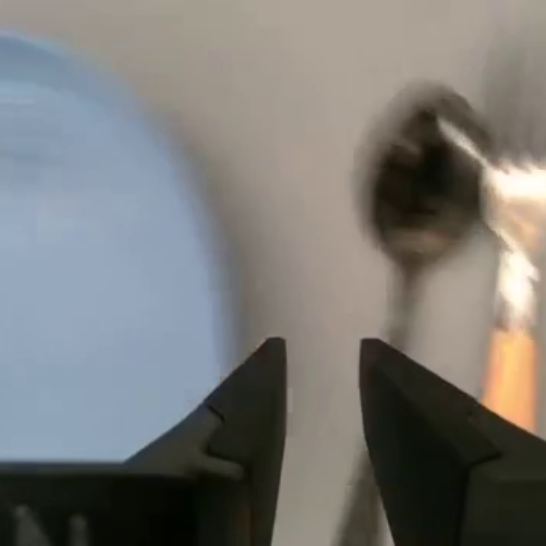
Q1. What's the distance to the spoon located at (411, 191) from the camera position, in centimetres?
A1. approximately 16.0 cm

Q2. Is the target, the spoon located at (411, 191), left or right of where the fingers are?
A2. right

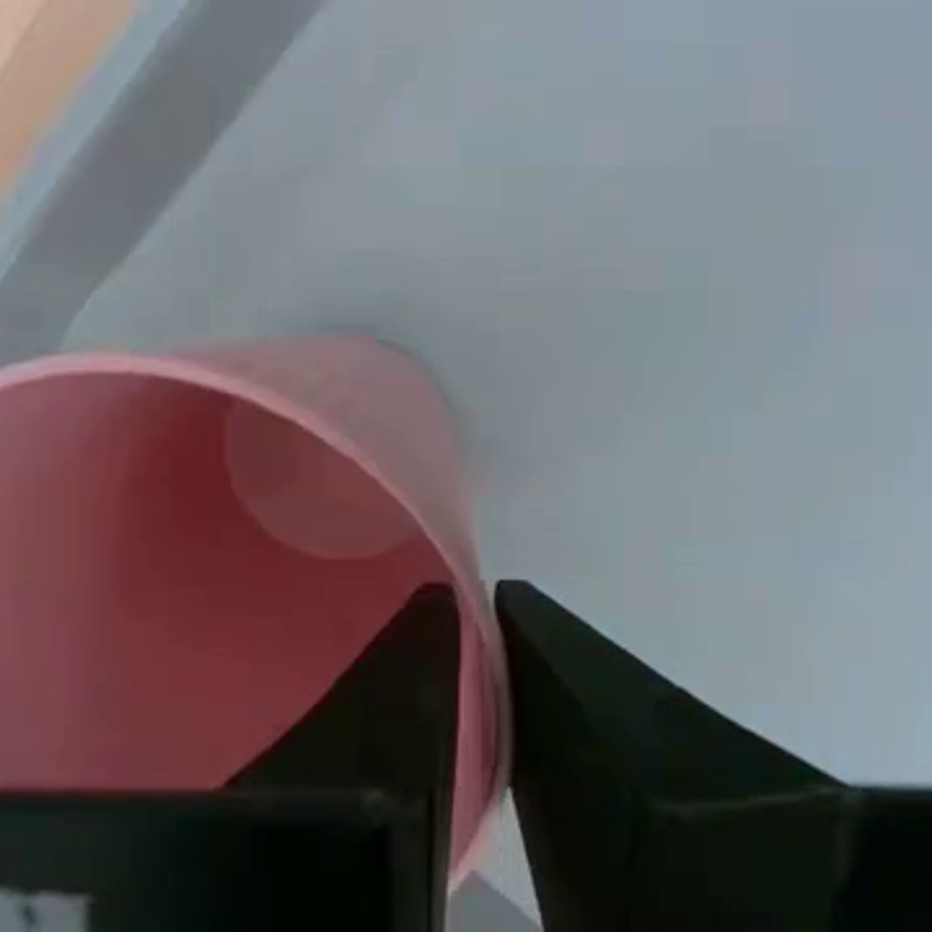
Q3. What's the distance to the pink cup located at (143, 596) from the camera position, in centimetres?
A3. approximately 14.4 cm

Q4. Is the target, the pink cup located at (143, 596), left or right of where the fingers are?
A4. left

